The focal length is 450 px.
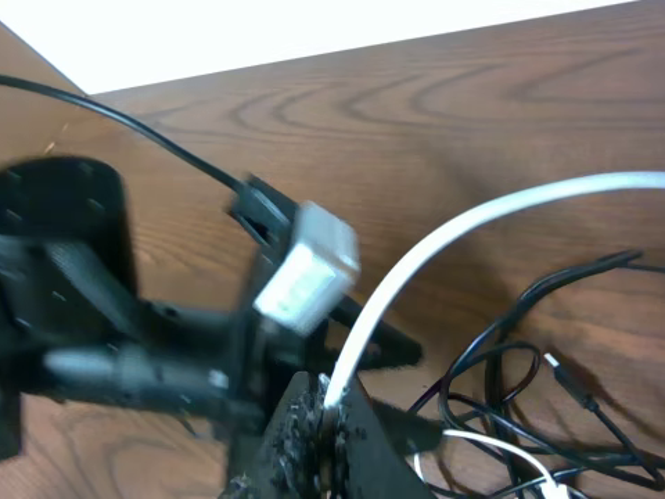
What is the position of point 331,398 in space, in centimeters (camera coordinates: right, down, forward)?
(0.0, 2.6, 7.8)

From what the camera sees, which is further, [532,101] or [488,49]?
[488,49]

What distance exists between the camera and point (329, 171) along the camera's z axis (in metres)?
0.516

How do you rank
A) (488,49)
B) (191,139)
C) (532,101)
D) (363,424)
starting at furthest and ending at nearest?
(191,139) → (488,49) → (532,101) → (363,424)

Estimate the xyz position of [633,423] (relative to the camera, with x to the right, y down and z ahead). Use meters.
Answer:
(0.191, 0.110, 0.292)

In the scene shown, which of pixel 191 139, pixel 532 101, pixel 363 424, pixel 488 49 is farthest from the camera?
pixel 191 139

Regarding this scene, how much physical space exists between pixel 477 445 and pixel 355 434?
0.297 meters

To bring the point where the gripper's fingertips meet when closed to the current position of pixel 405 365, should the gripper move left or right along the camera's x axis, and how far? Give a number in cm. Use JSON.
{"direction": "right", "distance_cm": 4.8}

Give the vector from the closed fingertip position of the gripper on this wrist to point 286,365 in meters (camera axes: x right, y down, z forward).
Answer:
(-0.017, 0.018, 0.107)

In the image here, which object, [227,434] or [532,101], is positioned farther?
[532,101]

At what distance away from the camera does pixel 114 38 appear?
75.6 cm

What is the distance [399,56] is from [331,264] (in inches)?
18.41

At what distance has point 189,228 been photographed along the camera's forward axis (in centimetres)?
58.0

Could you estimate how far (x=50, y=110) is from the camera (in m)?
0.908

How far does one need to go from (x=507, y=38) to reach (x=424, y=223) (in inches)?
9.30

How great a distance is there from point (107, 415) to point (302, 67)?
0.513 metres

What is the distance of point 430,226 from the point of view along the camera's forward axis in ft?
1.392

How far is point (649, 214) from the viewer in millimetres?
346

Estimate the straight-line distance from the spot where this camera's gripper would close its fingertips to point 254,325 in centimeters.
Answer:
10.0

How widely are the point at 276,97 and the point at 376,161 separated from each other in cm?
22.1

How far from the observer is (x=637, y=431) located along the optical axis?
0.947ft

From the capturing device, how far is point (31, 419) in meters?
0.550

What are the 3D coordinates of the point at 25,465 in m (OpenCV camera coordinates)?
(-0.367, 0.258, 0.518)

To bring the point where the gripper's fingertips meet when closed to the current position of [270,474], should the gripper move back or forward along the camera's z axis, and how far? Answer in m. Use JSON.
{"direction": "back", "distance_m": 0.039}

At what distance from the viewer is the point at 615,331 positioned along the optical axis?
12.58 inches

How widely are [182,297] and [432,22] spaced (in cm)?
43.9

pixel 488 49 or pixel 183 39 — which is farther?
pixel 183 39
